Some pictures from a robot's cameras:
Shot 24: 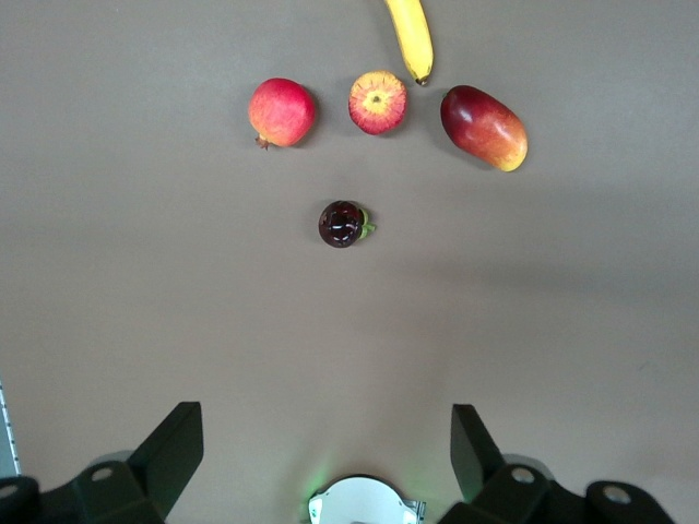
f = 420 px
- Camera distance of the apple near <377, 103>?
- 481 mm.
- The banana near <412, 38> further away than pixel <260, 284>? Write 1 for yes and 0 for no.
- 0
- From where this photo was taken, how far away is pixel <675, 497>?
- 683 mm.
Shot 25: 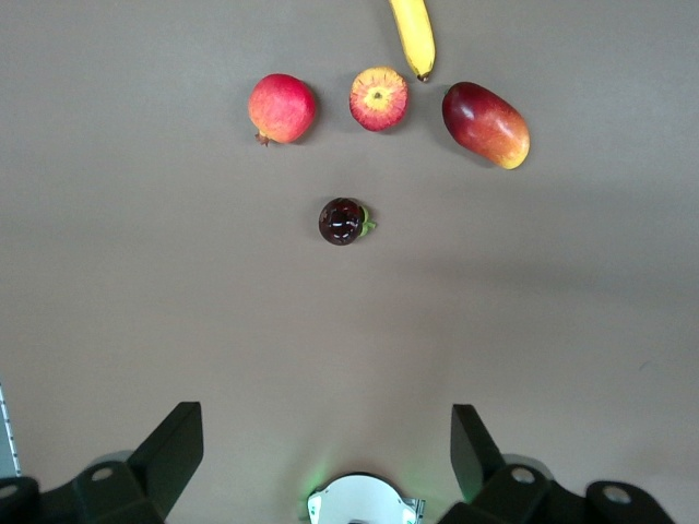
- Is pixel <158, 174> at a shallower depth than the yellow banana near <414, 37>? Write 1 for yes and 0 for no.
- 0
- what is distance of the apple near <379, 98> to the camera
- 477 mm.
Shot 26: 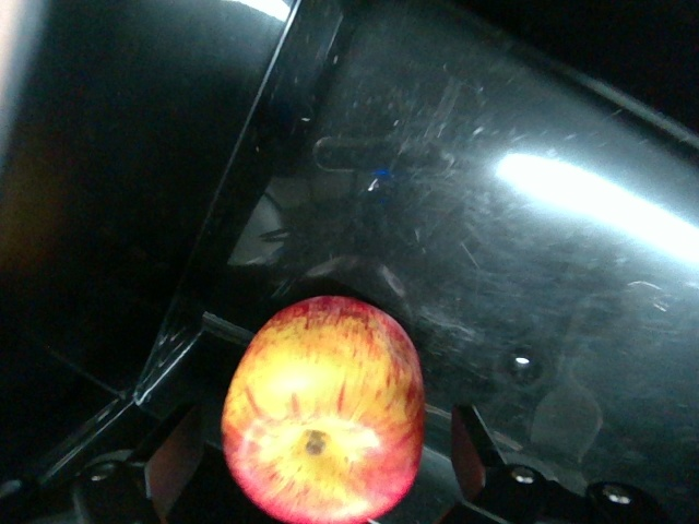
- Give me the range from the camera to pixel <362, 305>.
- 161 mm.
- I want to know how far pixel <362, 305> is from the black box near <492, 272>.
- 57 mm.
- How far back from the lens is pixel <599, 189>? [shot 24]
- 548 mm.
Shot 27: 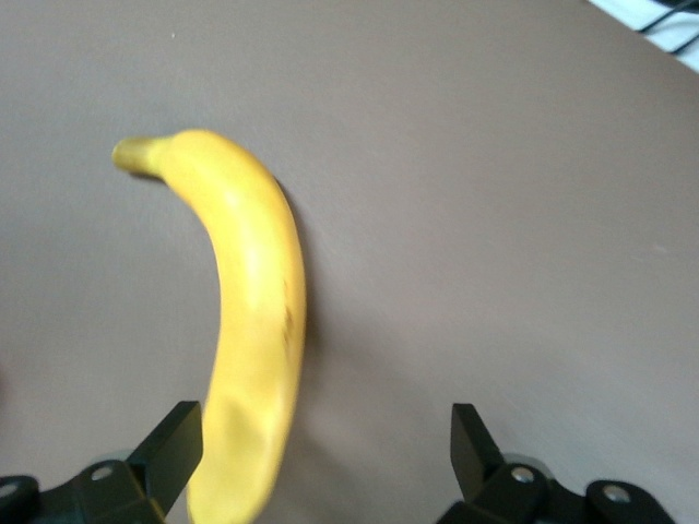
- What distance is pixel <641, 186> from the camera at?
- 212 mm.
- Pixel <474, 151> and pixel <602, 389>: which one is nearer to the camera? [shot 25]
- Pixel <474, 151>.
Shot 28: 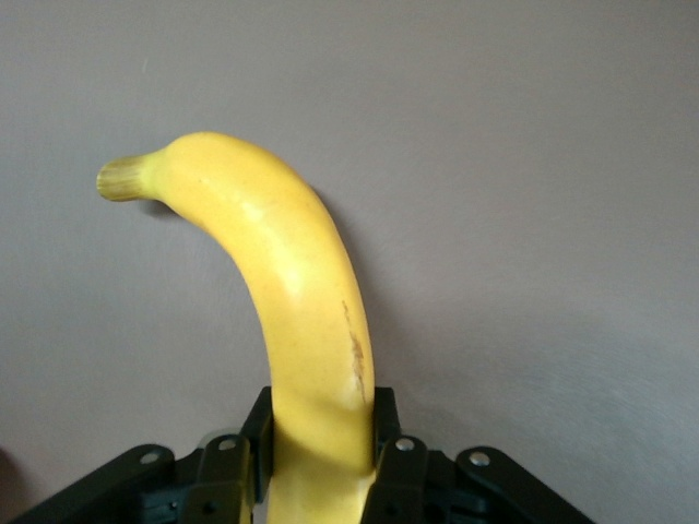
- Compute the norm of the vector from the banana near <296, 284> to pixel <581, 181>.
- 130 mm.
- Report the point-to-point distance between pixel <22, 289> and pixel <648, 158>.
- 286 mm.
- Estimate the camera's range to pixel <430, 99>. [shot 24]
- 534 mm.
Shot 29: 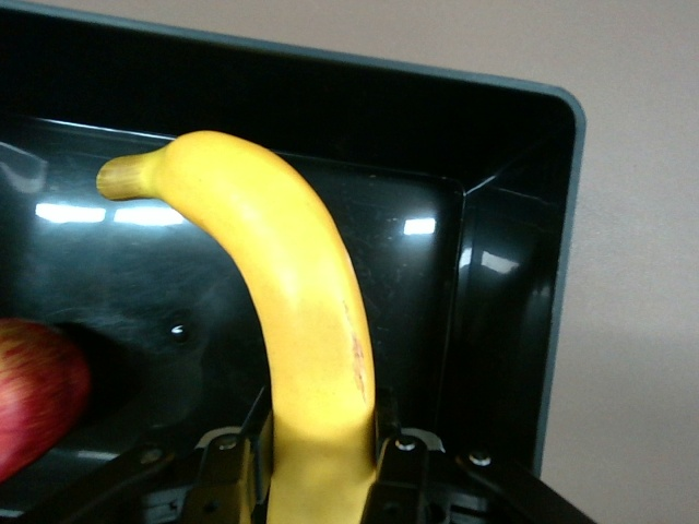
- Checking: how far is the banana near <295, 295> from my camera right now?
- 130 mm.
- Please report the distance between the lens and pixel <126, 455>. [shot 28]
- 110 mm.
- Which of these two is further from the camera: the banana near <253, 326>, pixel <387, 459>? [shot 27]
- Pixel <387, 459>.
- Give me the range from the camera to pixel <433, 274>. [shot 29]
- 241 mm.
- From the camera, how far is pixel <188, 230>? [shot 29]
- 235 mm.
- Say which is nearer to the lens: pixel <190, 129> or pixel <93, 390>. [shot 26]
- Pixel <190, 129>.
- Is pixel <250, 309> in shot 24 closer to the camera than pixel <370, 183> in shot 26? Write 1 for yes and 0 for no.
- 0
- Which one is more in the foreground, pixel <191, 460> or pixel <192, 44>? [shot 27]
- Pixel <191, 460>.
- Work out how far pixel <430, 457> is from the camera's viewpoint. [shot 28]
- 121 mm.
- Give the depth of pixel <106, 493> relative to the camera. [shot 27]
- 96 mm.
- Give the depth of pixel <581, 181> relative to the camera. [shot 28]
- 180 mm.
